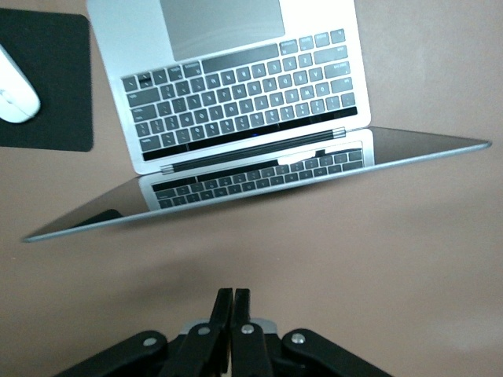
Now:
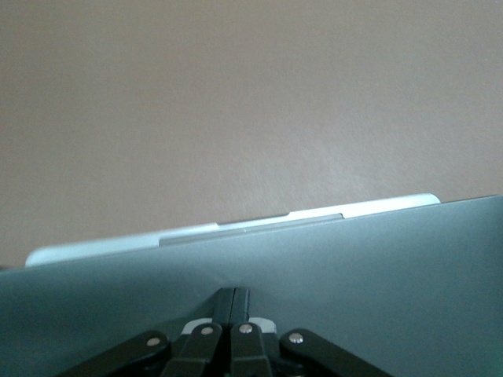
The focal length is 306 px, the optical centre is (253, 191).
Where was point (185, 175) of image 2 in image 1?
out of view
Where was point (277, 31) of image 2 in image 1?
out of view
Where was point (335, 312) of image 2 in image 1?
out of view
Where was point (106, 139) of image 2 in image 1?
out of view
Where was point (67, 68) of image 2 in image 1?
out of view
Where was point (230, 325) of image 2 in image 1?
on the gripper
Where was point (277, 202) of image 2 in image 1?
out of view
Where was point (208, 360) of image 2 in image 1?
on the gripper
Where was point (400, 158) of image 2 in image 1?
out of view
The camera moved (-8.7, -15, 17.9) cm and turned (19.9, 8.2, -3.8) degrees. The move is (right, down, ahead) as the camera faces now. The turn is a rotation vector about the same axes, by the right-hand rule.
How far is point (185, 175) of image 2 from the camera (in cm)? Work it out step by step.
In image 1: out of view, so can't triangulate
Depth ≈ 22.4 cm
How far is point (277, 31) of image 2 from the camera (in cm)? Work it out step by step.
In image 1: out of view, so can't triangulate
Depth ≈ 25.3 cm
